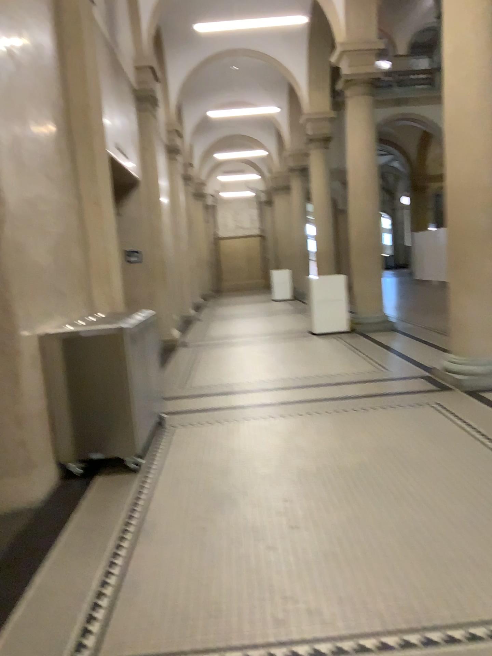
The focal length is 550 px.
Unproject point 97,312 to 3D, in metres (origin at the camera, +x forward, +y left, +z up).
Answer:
(4.97, 1.36, 0.12)

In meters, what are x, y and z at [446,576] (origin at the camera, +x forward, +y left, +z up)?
(2.29, -0.83, -1.05)

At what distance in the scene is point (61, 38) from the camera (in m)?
4.57

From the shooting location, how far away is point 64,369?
361 centimetres

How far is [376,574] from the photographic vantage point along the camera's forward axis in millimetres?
2348

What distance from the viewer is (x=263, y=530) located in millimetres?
2805

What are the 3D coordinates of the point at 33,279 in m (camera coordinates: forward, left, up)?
(3.61, 1.41, 0.31)

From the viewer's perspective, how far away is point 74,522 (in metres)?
3.07

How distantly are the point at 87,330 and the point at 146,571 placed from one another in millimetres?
1654

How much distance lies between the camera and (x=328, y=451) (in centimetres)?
387

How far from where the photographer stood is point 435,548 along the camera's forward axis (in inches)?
98.7

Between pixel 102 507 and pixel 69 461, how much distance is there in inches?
22.0

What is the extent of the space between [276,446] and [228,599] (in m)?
1.84

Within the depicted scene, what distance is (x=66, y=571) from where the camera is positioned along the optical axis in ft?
8.41

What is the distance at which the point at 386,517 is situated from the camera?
2.83 meters

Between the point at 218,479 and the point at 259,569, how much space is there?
1087 mm

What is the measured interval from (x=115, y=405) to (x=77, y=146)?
97.1 inches

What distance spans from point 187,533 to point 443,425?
2288mm
